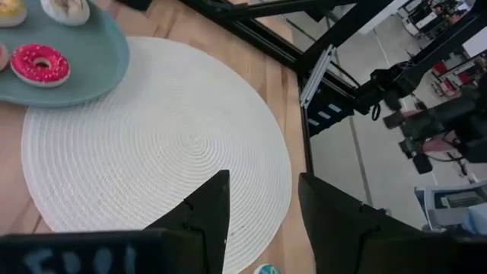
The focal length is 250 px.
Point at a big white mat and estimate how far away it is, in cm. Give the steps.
Location: (152, 152)
Edges: (26, 114), (290, 180)
Size in the image = sqrt((290 - 26)^2 + (180 - 114)^2) = 272 px
True size: about 36.6 cm
Distance = focal length * true size / size in the image = 250 * 36.6 / 272 = 33.6 cm
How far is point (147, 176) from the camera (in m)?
0.294
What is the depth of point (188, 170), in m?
0.329
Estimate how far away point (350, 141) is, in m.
2.441
